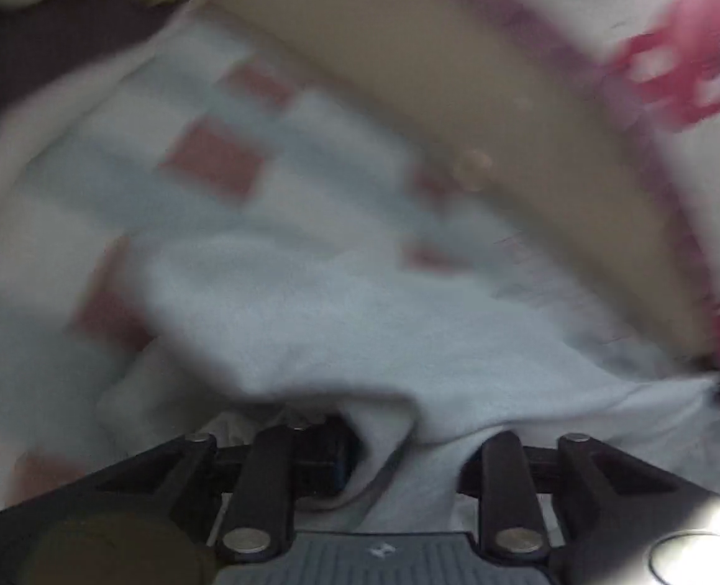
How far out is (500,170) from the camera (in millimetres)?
533

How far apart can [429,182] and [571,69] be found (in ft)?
0.676

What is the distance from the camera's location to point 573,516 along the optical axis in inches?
2.88

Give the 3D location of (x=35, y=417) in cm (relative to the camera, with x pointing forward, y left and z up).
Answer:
(16.8, 14.9, -5.5)

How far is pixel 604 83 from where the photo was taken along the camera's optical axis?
0.424 meters

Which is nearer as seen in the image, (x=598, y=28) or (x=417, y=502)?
(x=417, y=502)

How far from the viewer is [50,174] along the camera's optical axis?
0.207m

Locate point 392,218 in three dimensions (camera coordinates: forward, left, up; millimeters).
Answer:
(399, -28, 64)

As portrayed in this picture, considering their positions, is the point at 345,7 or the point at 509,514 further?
the point at 345,7

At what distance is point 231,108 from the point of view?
38.2cm

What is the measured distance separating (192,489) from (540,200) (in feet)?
1.870

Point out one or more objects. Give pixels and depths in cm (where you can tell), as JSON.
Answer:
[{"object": "light grey garment", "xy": [350, 318]}, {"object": "checked sheet", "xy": [213, 157], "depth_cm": 33.3}]

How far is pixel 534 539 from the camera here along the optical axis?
0.192 ft

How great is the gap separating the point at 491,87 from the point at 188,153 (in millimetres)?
325

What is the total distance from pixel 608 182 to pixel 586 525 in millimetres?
574

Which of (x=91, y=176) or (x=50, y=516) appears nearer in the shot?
(x=50, y=516)

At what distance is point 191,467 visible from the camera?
81 millimetres

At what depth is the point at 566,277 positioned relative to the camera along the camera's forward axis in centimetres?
50.4
